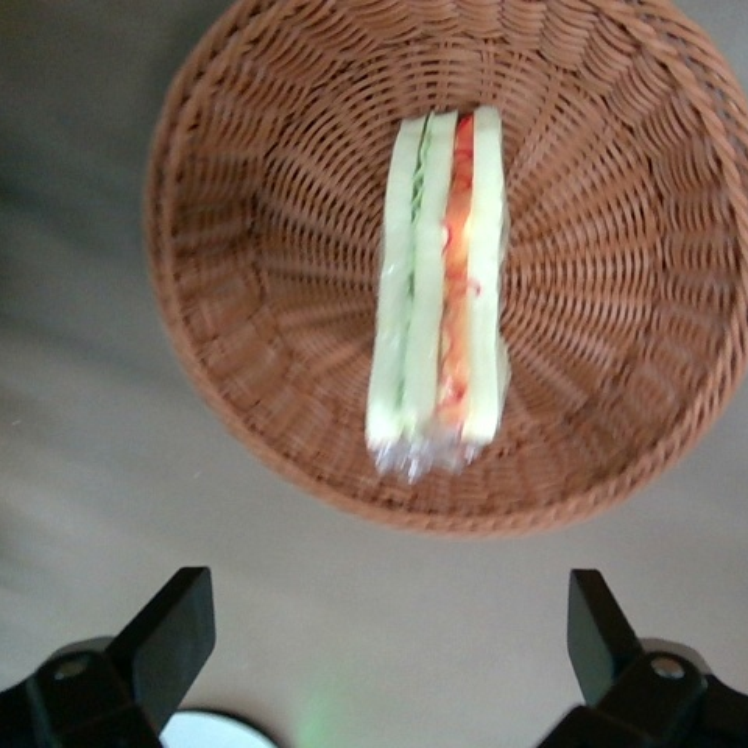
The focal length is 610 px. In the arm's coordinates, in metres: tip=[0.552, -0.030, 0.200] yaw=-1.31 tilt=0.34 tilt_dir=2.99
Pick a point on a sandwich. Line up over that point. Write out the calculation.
Sandwich: at (440, 298)
Going straight down, the gripper lands at: (435, 428)
Offset right in the image ≈ -0.002 m
Offset up in the image ≈ 0.041 m
Image right, in the arm's axes = (cos(yaw), sin(yaw)) = (cos(-1.31), sin(-1.31)) = (0.258, -0.966)
Image up, in the arm's axes = (-sin(yaw), cos(yaw)) = (0.966, 0.258)
Move = offset right × image right + offset up × image up = -0.002 × (0.258, -0.966) + 0.041 × (0.966, 0.258) = (0.039, 0.013) m
Goal = tip + move = (0.552, -0.030) + (0.039, 0.013) = (0.591, -0.017) m
Length of the move = √(0.039² + 0.013²) = 0.041 m
Already lined up (within 0.02 m)? 0.041 ≥ 0.02, so no
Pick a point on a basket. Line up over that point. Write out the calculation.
Basket: at (250, 187)
Going straight down, the gripper lands at: (435, 428)
Offset right in the image ≈ -0.111 m
Offset up in the image ≈ 0.068 m
Image right, in the arm's axes = (cos(yaw), sin(yaw)) = (cos(-1.31), sin(-1.31)) = (0.258, -0.966)
Image up, in the arm's axes = (-sin(yaw), cos(yaw)) = (0.966, 0.258)
Move = offset right × image right + offset up × image up = -0.111 × (0.258, -0.966) + 0.068 × (0.966, 0.258) = (0.037, 0.125) m
Goal = tip + move = (0.552, -0.030) + (0.037, 0.125) = (0.589, 0.095) m
Length of the move = √(0.037² + 0.125²) = 0.130 m
Already lined up (within 0.02 m)? 0.130 ≥ 0.02, so no
